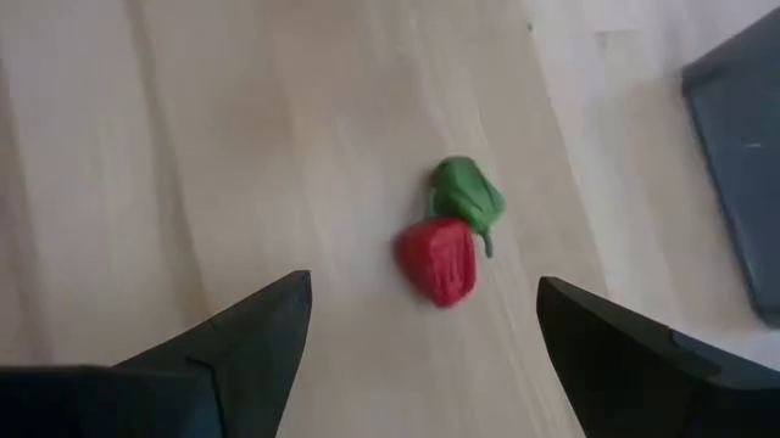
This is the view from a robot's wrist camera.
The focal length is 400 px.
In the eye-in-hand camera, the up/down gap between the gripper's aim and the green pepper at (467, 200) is 0.008m up.
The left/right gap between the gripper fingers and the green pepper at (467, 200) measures 0.020m right.
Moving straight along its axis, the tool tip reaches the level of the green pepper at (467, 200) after 0.056m.
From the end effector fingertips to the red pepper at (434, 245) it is 0.042m.
